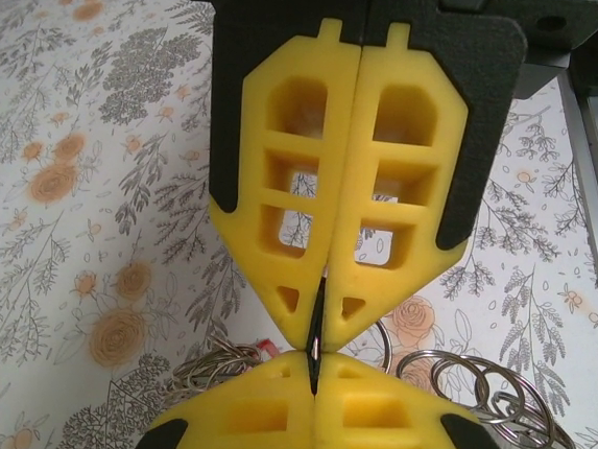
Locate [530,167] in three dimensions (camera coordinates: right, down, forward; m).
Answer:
(0.175, -0.043, 0.301)

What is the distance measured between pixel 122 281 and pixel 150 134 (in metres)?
0.150

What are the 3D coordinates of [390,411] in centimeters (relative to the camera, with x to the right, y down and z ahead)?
(1.6, 3.3, 7.0)

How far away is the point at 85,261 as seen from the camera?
0.317m

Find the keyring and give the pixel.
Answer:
[317,327]

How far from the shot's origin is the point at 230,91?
0.073m

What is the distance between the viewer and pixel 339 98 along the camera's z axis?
0.070 metres

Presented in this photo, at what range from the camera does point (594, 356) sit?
0.230 m

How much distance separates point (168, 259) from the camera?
12.08 inches

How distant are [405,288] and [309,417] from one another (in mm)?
30

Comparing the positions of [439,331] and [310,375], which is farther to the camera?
[439,331]

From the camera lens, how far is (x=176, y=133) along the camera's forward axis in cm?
37.7

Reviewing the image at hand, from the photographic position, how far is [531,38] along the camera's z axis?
0.098m

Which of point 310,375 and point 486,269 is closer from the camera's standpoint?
point 310,375

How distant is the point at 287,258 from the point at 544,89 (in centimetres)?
35.4

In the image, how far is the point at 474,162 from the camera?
2.75 inches

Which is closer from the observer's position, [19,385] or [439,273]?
[439,273]

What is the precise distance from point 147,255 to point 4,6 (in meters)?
0.496
